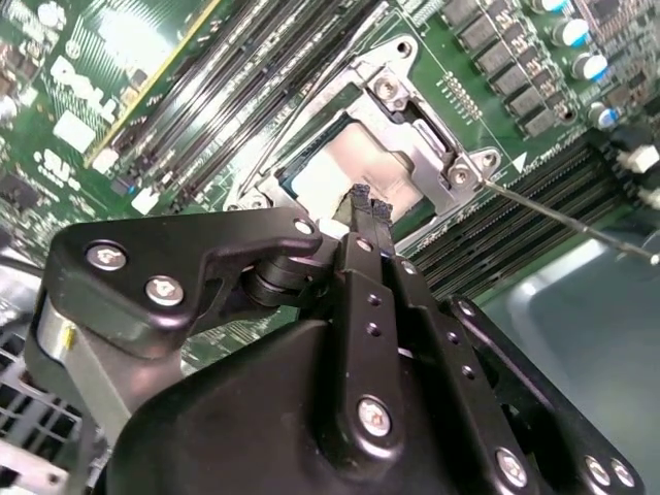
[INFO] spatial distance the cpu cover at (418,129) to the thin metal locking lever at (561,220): 5.7 centimetres
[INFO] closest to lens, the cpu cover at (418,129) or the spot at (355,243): the spot at (355,243)
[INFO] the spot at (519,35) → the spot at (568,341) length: 11.8 centimetres
